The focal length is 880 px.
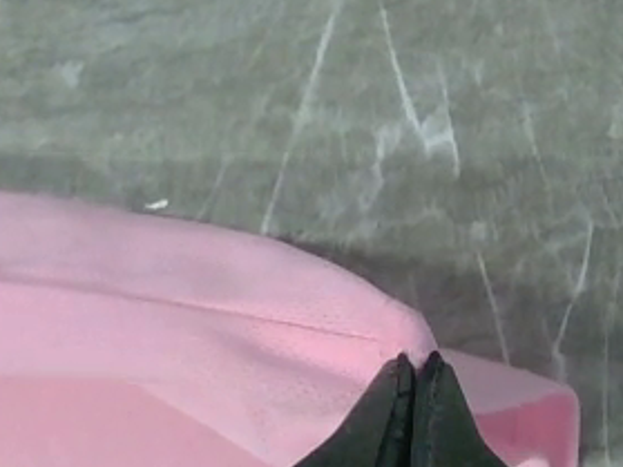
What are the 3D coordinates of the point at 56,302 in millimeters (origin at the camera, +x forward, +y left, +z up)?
(298, 81, -23)

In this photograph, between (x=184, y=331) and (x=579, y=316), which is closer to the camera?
(x=579, y=316)

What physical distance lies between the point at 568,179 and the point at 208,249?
11.0 cm

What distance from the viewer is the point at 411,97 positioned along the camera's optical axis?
259mm

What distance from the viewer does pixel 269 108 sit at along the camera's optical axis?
27.2 centimetres

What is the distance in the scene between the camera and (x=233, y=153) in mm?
275

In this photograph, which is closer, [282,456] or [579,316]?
[579,316]

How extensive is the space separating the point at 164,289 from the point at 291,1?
0.10 metres

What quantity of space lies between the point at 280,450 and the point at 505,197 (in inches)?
3.92

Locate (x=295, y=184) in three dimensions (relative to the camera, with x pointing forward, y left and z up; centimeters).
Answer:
(26.7, 0.4, 1.5)

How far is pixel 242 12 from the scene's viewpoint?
279mm

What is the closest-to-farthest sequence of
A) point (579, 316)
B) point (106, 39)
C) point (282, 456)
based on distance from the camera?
point (579, 316), point (282, 456), point (106, 39)

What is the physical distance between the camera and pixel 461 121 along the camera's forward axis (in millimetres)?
254

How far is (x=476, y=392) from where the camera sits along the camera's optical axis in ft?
0.77

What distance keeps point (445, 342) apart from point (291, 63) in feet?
0.32

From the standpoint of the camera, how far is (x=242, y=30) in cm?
27.8

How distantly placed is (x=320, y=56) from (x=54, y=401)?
13.7 centimetres

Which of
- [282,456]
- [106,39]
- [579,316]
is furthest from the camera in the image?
[106,39]

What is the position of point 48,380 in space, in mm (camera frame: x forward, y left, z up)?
(293, 83, -47)

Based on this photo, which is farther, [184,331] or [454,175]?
[184,331]

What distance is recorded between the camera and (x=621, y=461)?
0.23 m

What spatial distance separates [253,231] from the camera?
27.0 cm

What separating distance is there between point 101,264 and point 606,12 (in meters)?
0.17
